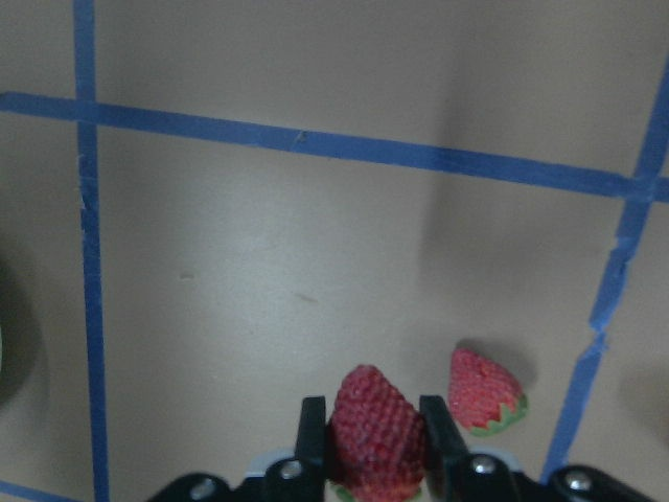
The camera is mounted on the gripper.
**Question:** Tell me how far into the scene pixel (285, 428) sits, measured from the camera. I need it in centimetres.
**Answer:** The depth is 25.0 cm.

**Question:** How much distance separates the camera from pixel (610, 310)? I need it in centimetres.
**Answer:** The depth is 20.5 cm.

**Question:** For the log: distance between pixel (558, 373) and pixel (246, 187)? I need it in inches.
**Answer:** 6.4 in or so.

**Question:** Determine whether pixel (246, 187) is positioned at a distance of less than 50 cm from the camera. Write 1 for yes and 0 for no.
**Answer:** 1

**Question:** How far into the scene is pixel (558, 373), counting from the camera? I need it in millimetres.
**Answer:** I'd estimate 218 mm.

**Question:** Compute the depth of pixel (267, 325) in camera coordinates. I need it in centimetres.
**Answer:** About 23.5 cm from the camera.

